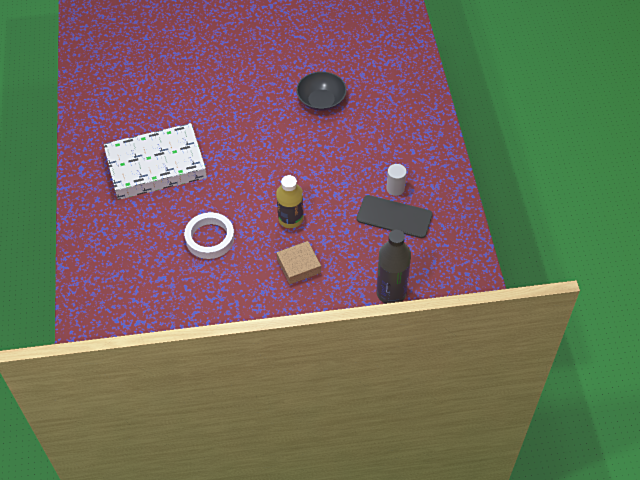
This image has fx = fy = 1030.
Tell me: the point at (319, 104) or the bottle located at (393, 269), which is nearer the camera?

the bottle located at (393, 269)

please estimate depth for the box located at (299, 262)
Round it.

209 cm

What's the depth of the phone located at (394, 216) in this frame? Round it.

218 cm

